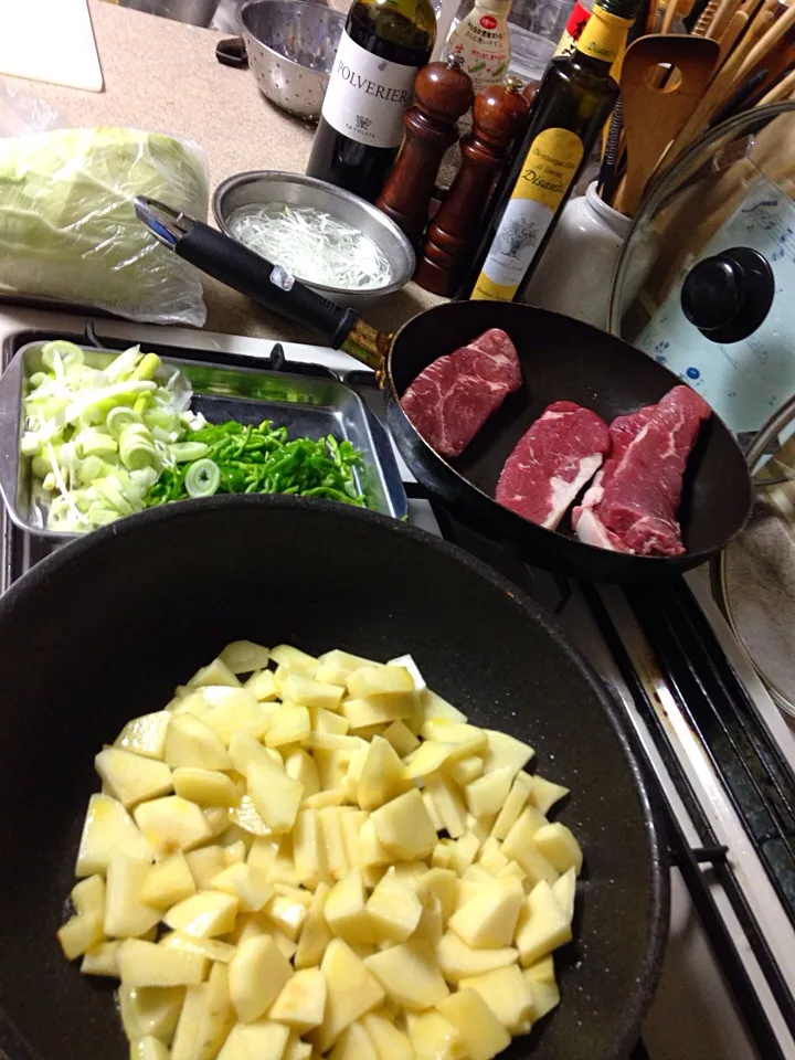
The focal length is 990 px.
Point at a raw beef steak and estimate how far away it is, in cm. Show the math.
Position in the image: (643, 479)
Endpoints: (614, 550), (685, 387)
Size in pixels = √((685 − 614)² + (550 − 387)²) = 178 px
Real size ≈ 12.2 cm
Depth = focal length × real size / size in pixels = 990 × 12.2 / 178 = 67.9 cm
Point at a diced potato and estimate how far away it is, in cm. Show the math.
Position in the image: (158, 965)
Endpoints: (117, 960), (207, 971)
Size in pixels = √((207 − 117)² + (971 − 960)²) = 91 px
Real size ≈ 4.0 cm
Depth = focal length × real size / size in pixels = 990 × 4.0 / 91 = 43.5 cm
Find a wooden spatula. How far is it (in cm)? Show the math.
Position in the image: (659, 102)
Endpoints: (622, 212), (681, 35)
Size in pixels = √((681 − 622)² + (212 − 35)²) = 187 px
Real size ≈ 13.7 cm
Depth = focal length × real size / size in pixels = 990 × 13.7 / 187 = 72.5 cm
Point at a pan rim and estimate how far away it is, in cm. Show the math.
Position in the image: (513, 515)
Endpoints: (391, 339), (719, 551)
Size in pixels = √((719 − 391)² + (551 − 339)²) = 391 px
Real size ≈ 23.6 cm
Depth = focal length × real size / size in pixels = 990 × 23.6 / 391 = 59.8 cm
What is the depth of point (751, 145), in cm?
71.9
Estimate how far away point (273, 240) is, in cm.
79.2
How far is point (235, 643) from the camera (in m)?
0.553
